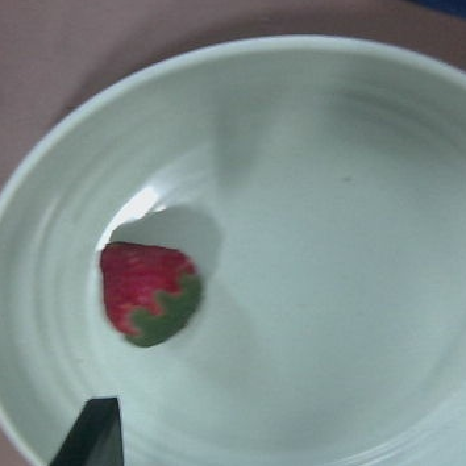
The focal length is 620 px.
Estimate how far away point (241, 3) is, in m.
0.17
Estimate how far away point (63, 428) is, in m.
0.22
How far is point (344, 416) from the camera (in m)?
0.23
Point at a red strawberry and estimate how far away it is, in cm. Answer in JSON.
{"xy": [152, 282], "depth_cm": 18.0}
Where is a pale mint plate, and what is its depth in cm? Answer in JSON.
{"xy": [388, 232], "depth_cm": 19.5}
